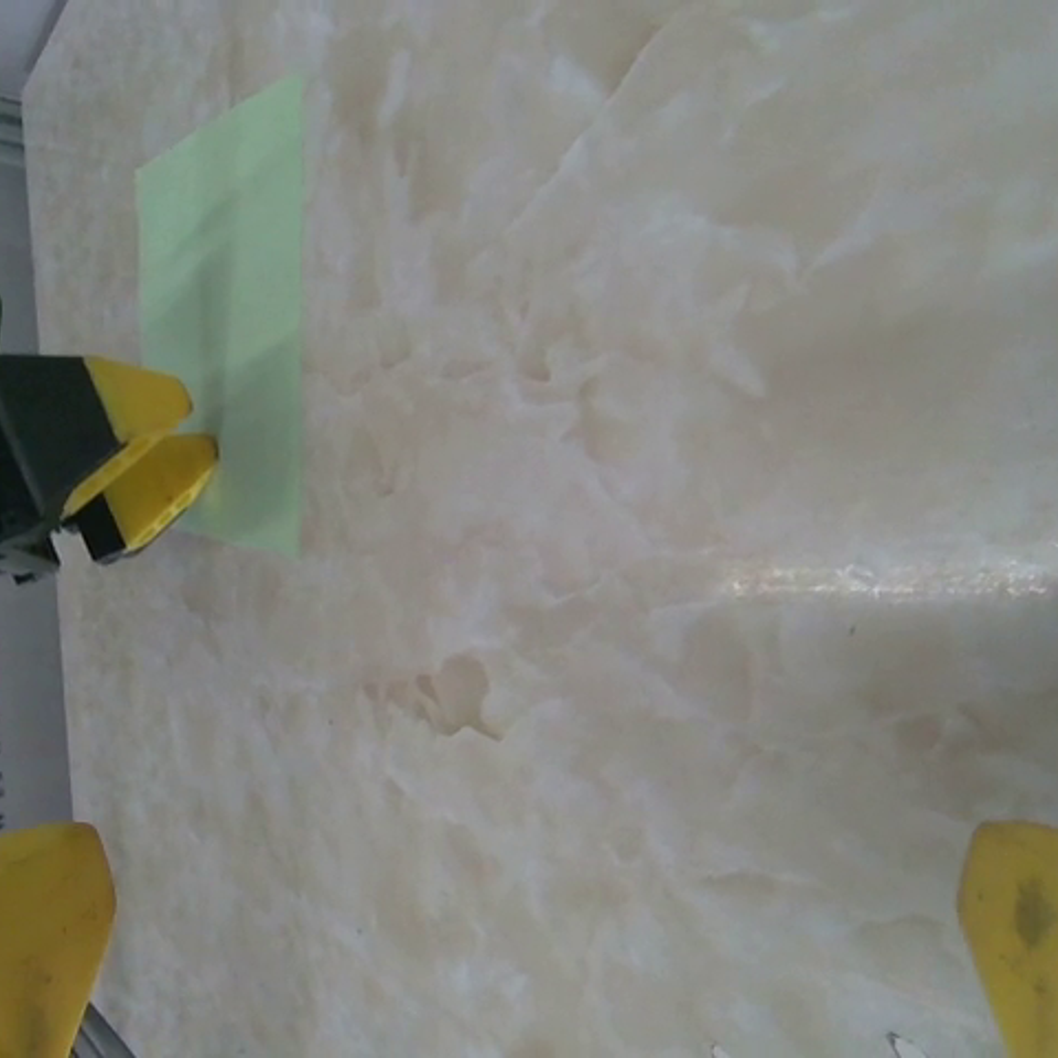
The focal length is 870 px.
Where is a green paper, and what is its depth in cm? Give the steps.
Position in the image: (219, 199)
Edge pixels: (220, 117), (220, 538)
Apparent size = 538 - 117 = 421 px
True size: about 19.7 cm
Depth = focal length * true size / apparent size = 870 * 19.7 / 421 = 40.7 cm
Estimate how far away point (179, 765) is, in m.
0.484
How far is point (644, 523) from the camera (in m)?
0.220
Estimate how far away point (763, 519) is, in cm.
19.4
